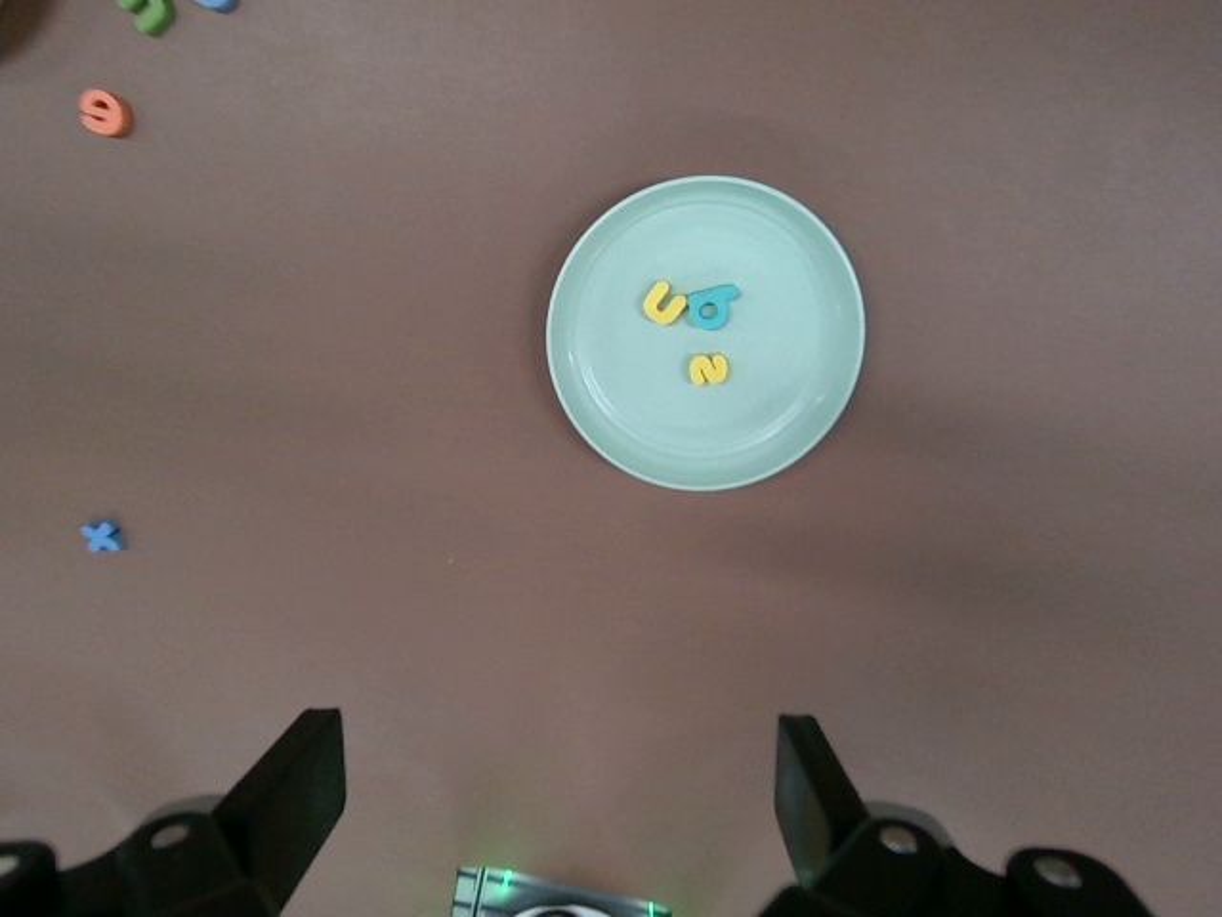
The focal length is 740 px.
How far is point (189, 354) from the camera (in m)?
0.517
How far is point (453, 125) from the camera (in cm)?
45.4
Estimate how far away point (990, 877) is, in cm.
10.4
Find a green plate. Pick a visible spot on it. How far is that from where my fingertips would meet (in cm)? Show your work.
Where the fingertips would meet: pixel (567, 730), depth ≈ 16.4 cm
Green plate: pixel (783, 409), depth ≈ 49.2 cm
Ahead = object depth - fingertip depth = 49.2 - 16.4 = 32.8 cm
Right of the fingertips ≈ 12.2 cm
Down from the fingertips ≈ -9.4 cm
Distance = √(ahead² + right² + down²) = √(32.8² + 12.2² + (-9.4)²) = 36.2 cm
